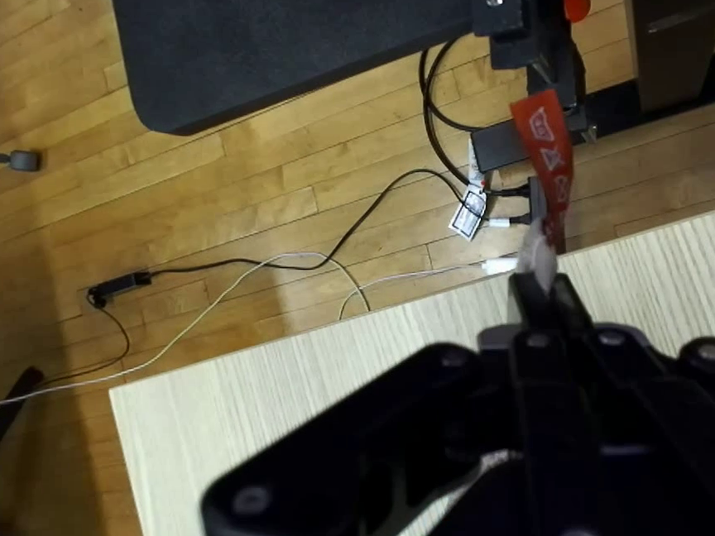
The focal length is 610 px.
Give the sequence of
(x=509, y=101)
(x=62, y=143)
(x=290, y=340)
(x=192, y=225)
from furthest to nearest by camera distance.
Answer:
(x=62, y=143), (x=192, y=225), (x=509, y=101), (x=290, y=340)

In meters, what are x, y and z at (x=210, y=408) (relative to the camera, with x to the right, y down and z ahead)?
(-0.095, 0.092, 0.414)

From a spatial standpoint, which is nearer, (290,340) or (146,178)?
(290,340)

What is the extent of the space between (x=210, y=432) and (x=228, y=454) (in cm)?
1.9

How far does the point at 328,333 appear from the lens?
0.37m

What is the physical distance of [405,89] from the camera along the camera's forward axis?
3.652ft

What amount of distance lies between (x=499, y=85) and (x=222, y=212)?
0.63 meters

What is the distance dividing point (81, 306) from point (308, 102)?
2.421 ft

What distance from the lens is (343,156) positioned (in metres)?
1.18

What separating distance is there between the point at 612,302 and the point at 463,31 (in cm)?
15.7

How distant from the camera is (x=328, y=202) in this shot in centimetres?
119.5

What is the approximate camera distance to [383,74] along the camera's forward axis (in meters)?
1.13

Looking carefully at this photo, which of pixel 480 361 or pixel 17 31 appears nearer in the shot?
pixel 480 361

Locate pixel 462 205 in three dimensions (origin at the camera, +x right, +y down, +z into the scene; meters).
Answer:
(0.185, -0.110, 1.055)

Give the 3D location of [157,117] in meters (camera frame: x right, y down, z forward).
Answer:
(-0.094, -0.072, 0.301)

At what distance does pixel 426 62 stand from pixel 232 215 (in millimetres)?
512

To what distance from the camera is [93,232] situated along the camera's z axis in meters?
1.48

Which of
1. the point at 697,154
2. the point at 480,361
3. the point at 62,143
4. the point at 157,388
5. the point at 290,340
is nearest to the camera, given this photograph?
the point at 480,361

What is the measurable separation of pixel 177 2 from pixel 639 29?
1.204 ft

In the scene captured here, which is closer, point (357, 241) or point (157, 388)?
point (157, 388)

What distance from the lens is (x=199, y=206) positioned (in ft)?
4.40

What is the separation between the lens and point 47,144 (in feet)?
5.04

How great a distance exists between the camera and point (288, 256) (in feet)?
4.07
